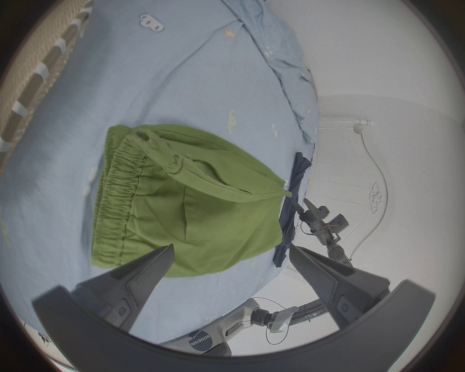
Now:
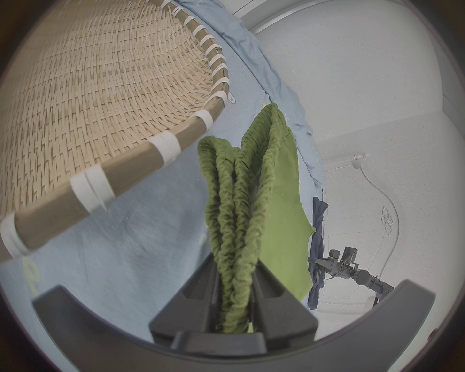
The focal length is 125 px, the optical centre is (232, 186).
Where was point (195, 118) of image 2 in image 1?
moved
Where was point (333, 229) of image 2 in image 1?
[317, 190]
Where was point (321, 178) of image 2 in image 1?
[313, 133]
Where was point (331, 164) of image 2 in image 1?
[330, 121]
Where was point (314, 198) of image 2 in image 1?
[298, 154]
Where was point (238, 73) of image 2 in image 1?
[190, 0]
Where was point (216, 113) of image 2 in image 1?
moved
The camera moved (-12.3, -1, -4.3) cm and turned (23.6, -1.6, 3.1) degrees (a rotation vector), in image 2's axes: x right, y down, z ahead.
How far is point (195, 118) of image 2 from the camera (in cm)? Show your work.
Same point in image 1: it moved, so can't triangulate
Depth ≈ 5.0 cm
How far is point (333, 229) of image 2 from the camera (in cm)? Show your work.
Same point in image 1: (317, 190)
Lens distortion: too large to triangulate
Depth ≈ 83.0 cm
